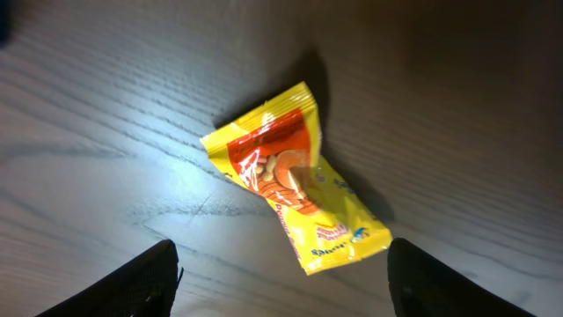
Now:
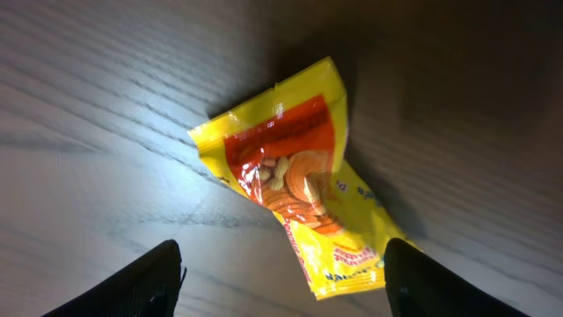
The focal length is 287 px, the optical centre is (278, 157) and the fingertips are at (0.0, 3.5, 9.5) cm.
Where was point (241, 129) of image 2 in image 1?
[240, 136]
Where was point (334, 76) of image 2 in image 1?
[308, 94]
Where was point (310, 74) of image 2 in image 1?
[290, 93]
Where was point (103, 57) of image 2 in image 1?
[132, 83]
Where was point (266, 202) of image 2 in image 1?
[261, 191]
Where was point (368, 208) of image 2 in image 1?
[342, 194]
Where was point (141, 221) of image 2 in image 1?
[160, 212]
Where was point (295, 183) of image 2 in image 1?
[282, 175]
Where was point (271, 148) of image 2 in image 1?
[263, 149]
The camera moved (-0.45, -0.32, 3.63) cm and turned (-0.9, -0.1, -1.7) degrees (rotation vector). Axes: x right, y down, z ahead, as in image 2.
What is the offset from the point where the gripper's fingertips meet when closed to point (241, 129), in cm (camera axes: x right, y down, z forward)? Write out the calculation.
Same point in image 1: (240, 136)
Lens distortion: small
With the camera's turn undone = (240, 136) rotated by (0.9, 0.1, 1.7) degrees = (241, 130)
Disparity in y = 130 − 129 = 1 px, too small to triangulate
Depth by eye ≈ 11.4 cm
Right of the camera = (x − centre x) × depth ÷ focal length = (241 − 278) × 11.4 ÷ 287 = -1.5 cm
Down from the camera = (y − centre y) × depth ÷ focal length = (129 − 157) × 11.4 ÷ 287 = -1.1 cm
Offset = (right, down, depth) − fingertips = (-1.5, -1.1, 11.4) − (0.0, 3.5, 9.5) = (-1.5, -4.6, 1.9) cm
Is that point where the fingertips would close? no
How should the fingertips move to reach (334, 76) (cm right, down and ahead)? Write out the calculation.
Same point in image 1: (308, 94)
Lens distortion: small
With the camera's turn undone = (308, 94) rotated by (0.9, 0.1, 1.7) degrees = (311, 90)
Disparity in x = 311 − 334 = -23 px
Pixels from centre = 311 − 278 = 33 px
Depth = (focal length × move right − pixels from centre × move ahead) ÷ disparity = (287 × (-0.45) − 33 × 3.63) ÷ (-23) = (-129.15 − 119.79) ÷ (-23) = -248.94 ÷ (-23) = 10.8 cm
Right of the camera = (x − centre x) × depth ÷ focal length = (334 − 278) × 10.8 ÷ 287 = 2.1 cm
Down from the camera = (y − centre y) × depth ÷ focal length = (76 − 157) × 10.8 ÷ 287 = -3.0 cm
Offset = (right, down, depth) − fingertips = (2.1, -3.0, 10.8) − (0.0, 3.5, 9.5) = (2.1, -6.5, 1.3) cm
Is that point where the fingertips would close? no
